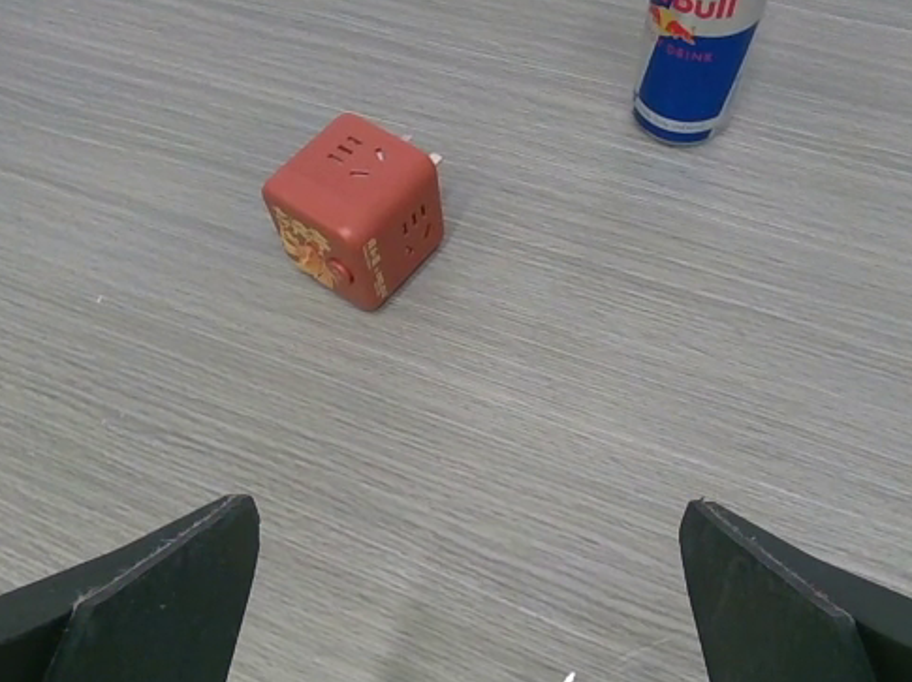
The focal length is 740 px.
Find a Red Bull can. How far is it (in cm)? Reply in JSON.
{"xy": [704, 25], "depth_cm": 31.9}
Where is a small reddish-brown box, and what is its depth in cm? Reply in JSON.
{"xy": [352, 200], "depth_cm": 30.5}
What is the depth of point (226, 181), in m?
0.389
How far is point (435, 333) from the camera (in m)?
0.343
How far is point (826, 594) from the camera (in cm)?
9.4
